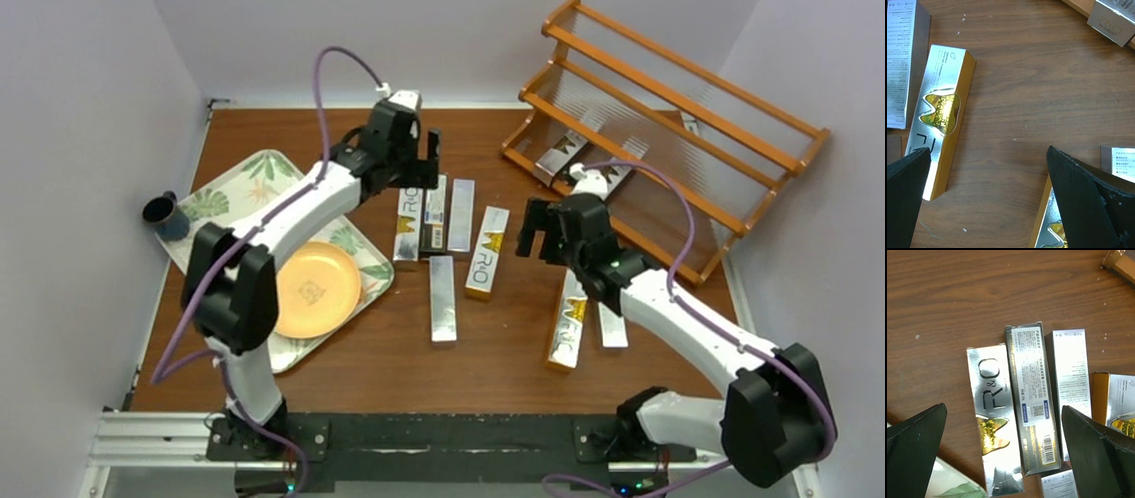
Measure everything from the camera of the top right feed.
1. By how much should the gripper move forward to bring its tips level with the gold-edged carton at (942, 116)?
Options: 3.2 inches | 5.5 inches
3.2 inches
2. Determine whether the gripper is lined up with the gold-edged carton at (942, 116) to a tolerance of 1 inch.
Options: Yes | No
No
